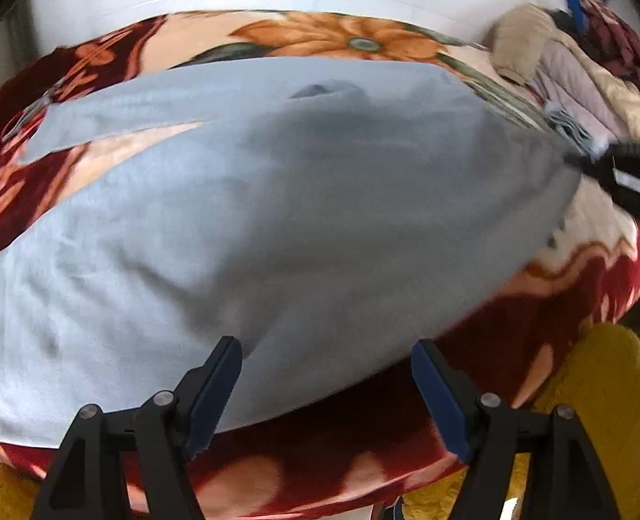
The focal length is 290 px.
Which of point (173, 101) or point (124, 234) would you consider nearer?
point (124, 234)

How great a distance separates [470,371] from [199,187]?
22.0 cm

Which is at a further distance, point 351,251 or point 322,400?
point 351,251

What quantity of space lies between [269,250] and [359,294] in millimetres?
56

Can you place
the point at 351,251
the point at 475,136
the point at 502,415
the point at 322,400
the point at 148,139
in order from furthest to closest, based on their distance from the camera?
1. the point at 475,136
2. the point at 148,139
3. the point at 351,251
4. the point at 322,400
5. the point at 502,415

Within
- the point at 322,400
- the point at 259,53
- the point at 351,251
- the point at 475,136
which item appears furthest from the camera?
the point at 259,53

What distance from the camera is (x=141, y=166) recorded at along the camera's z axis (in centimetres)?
16.9

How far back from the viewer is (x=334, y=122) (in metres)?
0.204

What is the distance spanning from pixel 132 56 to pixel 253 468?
629mm

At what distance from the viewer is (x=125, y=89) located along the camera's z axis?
261mm

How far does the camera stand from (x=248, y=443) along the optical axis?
0.125 metres

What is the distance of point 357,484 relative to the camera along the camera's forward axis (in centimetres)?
11.8

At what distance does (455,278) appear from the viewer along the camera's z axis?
0.569 feet

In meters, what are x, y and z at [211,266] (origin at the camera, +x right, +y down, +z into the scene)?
(-0.061, 0.004, 0.152)

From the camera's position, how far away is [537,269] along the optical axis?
20.5 cm

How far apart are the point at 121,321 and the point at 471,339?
0.223 metres

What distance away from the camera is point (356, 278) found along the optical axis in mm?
161

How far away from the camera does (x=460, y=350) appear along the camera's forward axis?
0.167 meters

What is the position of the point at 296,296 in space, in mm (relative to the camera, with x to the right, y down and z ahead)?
(-13, 19, 152)

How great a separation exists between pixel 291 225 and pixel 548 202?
0.893 ft

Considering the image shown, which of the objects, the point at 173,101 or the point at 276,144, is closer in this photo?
the point at 276,144

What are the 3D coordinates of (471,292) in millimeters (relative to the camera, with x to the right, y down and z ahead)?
(102, 22, 172)
